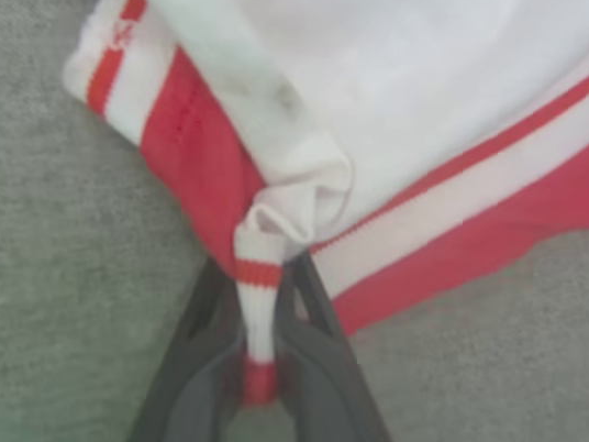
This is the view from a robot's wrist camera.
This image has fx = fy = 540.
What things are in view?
Red and white striped cloth, dark gripper fingers, grey surface
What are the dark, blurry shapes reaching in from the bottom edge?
They look like the gripper's fingers.
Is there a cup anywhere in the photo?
No, there isn't.
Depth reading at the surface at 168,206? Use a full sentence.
The picture puts the surface at 168,206 at a depth of 10.0 cm.
